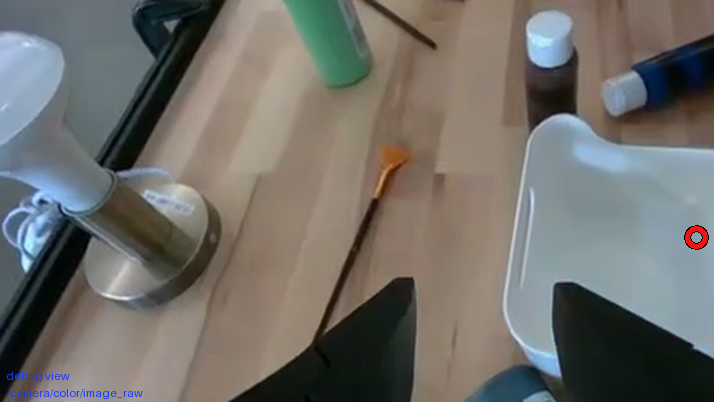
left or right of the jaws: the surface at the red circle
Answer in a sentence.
In this image, the surface at the red circle sits on the gripper's right.
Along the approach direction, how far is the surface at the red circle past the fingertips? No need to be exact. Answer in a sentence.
The along-axis distance from the fingertips to the surface at the red circle works out to 8 inches.
